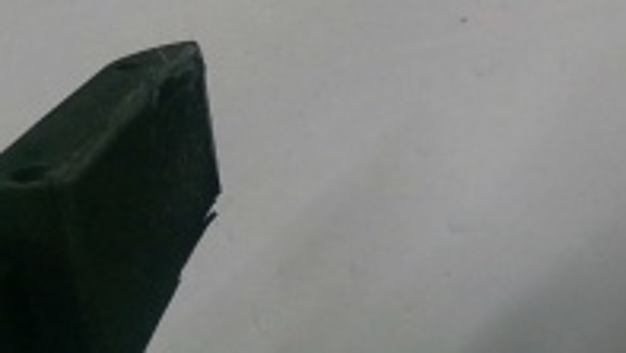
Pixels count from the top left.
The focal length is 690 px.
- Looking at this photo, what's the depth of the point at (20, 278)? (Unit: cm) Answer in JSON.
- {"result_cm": 7.7}
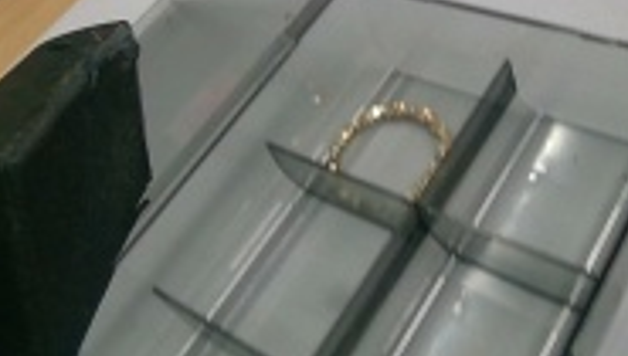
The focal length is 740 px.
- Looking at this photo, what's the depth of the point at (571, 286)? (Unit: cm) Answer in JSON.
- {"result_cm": 21.1}
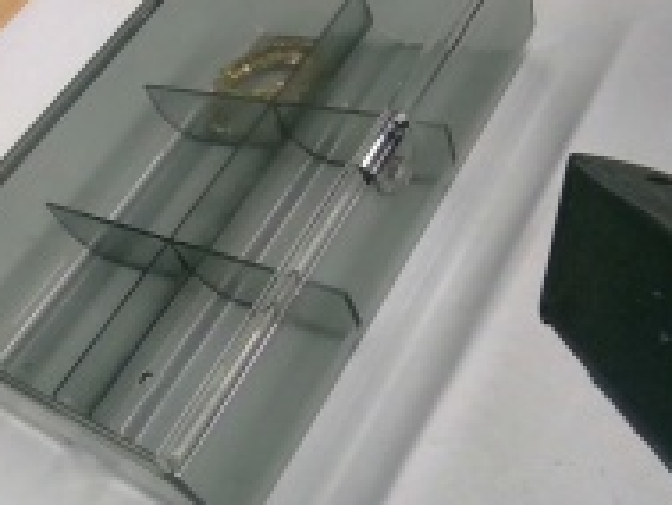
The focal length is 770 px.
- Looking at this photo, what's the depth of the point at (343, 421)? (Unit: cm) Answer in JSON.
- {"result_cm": 19.9}
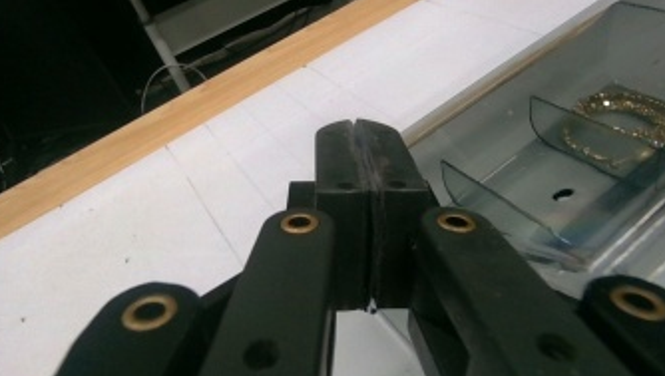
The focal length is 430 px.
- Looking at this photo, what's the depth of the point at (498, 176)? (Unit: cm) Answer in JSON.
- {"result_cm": 21.1}
